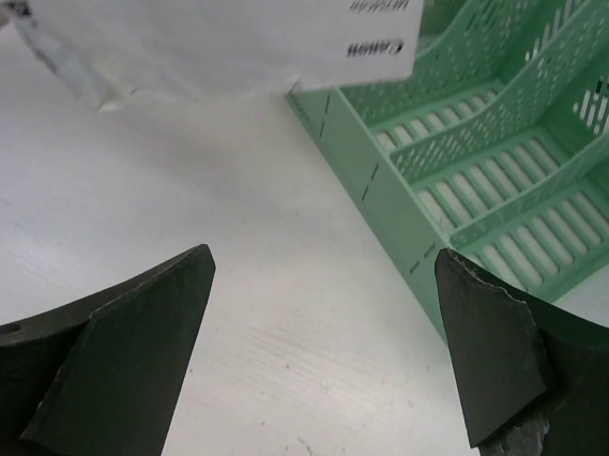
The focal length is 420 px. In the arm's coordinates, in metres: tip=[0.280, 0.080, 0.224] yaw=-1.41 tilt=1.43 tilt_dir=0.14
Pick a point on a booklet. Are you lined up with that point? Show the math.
Booklet: at (212, 13)
Where the gripper would land if lowered vertically: (287, 368)
Offset right in the image ~ -0.054 m
Offset up in the image ~ 0.101 m
Image right, in the arm's axes = (cos(yaw), sin(yaw)) = (cos(-1.41), sin(-1.41)) = (0.160, -0.987)
Image up, in the arm's axes = (-sin(yaw), cos(yaw)) = (0.987, 0.160)
Move = offset right * image right + offset up * image up = -0.054 * (0.160, -0.987) + 0.101 * (0.987, 0.160) = (0.091, 0.069) m
Target = tip + move = (0.280, 0.080) + (0.091, 0.069) = (0.371, 0.149) m
Length of the move = sqrt(0.091**2 + 0.069**2) = 0.114 m
Lined up (within 0.02 m)? 0.114 >= 0.02, so no
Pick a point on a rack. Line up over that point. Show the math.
Rack: at (501, 163)
Where the gripper would land if lowered vertically: (287, 368)
Offset right in the image ~ 0.214 m
Offset up in the image ~ 0.218 m
Image right, in the arm's axes = (cos(yaw), sin(yaw)) = (cos(-1.41), sin(-1.41)) = (0.160, -0.987)
Image up, in the arm's axes = (-sin(yaw), cos(yaw)) = (0.987, 0.160)
Move = offset right * image right + offset up * image up = 0.214 * (0.160, -0.987) + 0.218 * (0.987, 0.160) = (0.249, -0.176) m
Target = tip + move = (0.280, 0.080) + (0.249, -0.176) = (0.529, -0.096) m
Length of the move = sqrt(0.249**2 + (-0.176)**2) = 0.305 m
Lined up before moving (within 0.02 m)? 0.305 >= 0.02, so no
